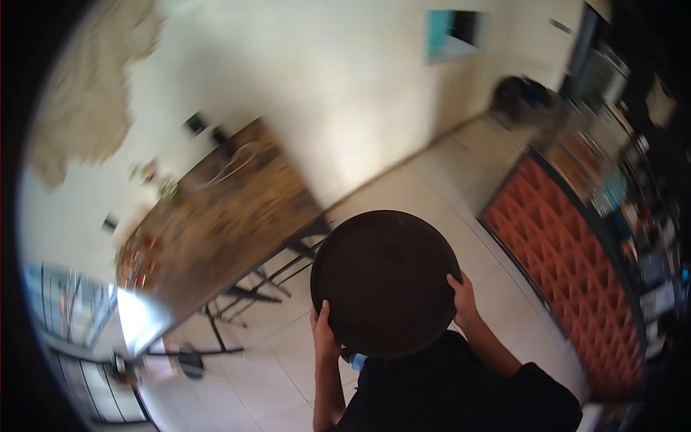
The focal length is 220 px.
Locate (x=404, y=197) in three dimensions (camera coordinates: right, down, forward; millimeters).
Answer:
(341, -155, 1663)

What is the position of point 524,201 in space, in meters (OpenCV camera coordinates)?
(1.008, -0.096, 1.087)

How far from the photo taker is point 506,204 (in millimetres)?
1242

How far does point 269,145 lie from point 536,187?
4.420 ft

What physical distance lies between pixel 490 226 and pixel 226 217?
167.6cm

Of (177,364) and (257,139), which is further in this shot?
(177,364)

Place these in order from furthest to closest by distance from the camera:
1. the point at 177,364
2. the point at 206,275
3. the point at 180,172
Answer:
the point at 177,364 > the point at 180,172 > the point at 206,275

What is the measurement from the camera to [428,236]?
0.54 m

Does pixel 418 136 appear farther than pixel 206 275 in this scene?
Yes

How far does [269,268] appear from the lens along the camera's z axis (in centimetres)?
145.2

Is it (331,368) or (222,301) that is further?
(222,301)

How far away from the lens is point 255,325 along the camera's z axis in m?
1.45

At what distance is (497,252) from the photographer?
4.765 ft

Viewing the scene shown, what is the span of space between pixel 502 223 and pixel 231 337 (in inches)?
86.89

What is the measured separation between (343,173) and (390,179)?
0.51 m

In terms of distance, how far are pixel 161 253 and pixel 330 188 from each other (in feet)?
4.11

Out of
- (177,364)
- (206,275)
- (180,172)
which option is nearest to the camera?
(206,275)

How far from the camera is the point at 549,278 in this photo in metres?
1.15

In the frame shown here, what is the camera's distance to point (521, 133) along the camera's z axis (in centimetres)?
174.2

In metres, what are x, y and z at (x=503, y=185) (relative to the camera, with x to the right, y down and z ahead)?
(0.921, -0.205, 1.194)

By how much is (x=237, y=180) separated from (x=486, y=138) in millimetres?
2335

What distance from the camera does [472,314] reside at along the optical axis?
41.0 centimetres

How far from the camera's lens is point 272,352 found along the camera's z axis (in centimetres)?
134.7
